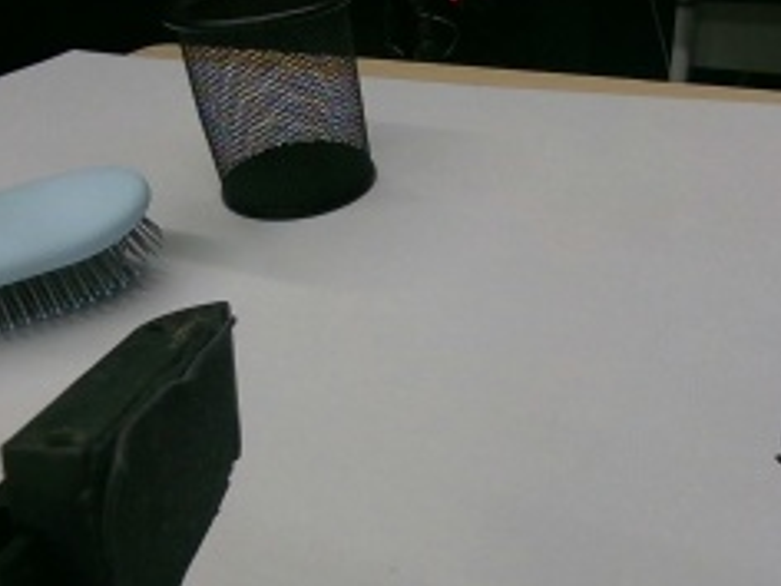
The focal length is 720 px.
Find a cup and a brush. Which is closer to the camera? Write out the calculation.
Cup: pixel (263, 24), depth ≈ 30.3 cm
Brush: pixel (44, 246), depth ≈ 27.4 cm
Depths: 27.4 < 30.3
Answer: brush
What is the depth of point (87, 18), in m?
1.31
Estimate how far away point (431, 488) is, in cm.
21.7
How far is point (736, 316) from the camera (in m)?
0.27
